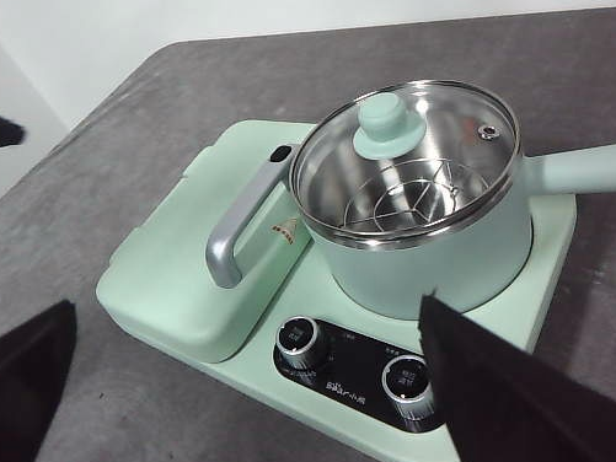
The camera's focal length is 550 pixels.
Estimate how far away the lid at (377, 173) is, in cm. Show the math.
True size ~ 15.1 cm
Edge pixels: (299, 203), (516, 122)
Size in the image = sqrt((516 - 299)**2 + (203 - 122)**2) = 232 px
Depth = focal length * true size / size in the image = 550 * 15.1 / 232 = 35.8 cm
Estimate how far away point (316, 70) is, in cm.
80.5
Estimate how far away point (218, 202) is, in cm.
52.4
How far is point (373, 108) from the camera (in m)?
0.361
